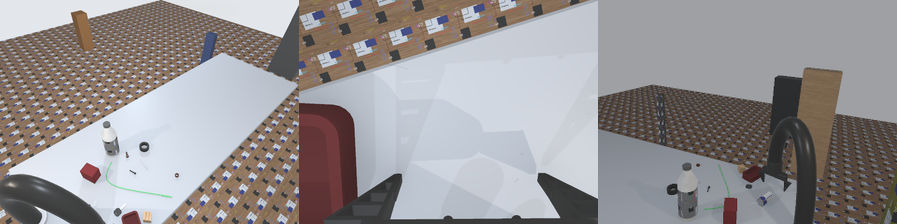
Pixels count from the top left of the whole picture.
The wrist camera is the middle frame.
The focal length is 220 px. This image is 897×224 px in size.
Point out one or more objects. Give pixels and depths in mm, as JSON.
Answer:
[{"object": "tray", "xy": [317, 161], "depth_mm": 153}]

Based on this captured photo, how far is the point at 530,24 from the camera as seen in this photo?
14.1 centimetres

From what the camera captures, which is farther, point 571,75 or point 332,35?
point 332,35

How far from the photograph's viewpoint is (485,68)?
146 mm

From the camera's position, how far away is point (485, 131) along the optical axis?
0.16m

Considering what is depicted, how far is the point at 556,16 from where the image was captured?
5.53 inches

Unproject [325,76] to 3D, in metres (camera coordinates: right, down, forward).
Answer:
(-0.572, -0.166, 1.008)

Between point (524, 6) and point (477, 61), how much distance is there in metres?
1.00

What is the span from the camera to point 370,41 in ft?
3.21

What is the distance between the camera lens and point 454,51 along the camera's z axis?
0.14 metres

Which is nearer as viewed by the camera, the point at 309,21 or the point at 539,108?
the point at 539,108

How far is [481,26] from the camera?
98.9 cm

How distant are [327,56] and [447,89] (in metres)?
1.03

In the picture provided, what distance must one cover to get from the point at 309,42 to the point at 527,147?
1106 mm

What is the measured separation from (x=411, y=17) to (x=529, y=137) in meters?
0.94

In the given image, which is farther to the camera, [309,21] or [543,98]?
[309,21]

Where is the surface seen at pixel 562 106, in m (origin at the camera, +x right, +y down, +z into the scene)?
(0.082, -0.004, 0.156)

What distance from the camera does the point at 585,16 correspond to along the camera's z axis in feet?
0.46
